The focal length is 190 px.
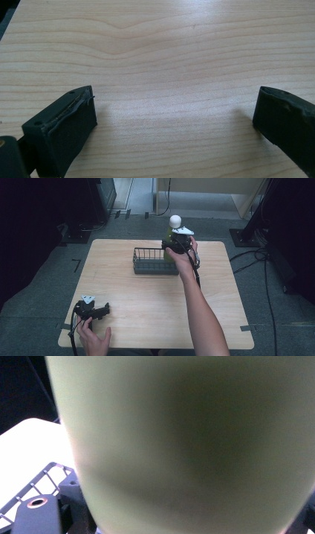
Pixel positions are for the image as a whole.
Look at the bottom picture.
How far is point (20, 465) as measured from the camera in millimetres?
374

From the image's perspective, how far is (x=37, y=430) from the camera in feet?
1.49

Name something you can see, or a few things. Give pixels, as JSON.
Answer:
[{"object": "bottle", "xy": [196, 444]}]

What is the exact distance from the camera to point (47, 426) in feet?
1.52

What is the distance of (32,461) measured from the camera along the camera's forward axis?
0.38 meters

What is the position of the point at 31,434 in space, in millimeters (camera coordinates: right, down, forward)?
(-296, -25, 443)

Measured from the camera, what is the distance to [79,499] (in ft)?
0.24

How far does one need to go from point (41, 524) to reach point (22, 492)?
0.611 feet

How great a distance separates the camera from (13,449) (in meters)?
0.41

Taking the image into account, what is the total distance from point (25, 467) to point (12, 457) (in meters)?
0.05

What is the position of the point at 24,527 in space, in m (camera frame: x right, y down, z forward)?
(-0.041, 0.026, 0.058)

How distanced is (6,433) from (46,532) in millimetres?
512

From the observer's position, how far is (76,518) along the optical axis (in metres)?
0.08

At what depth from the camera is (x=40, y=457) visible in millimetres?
388
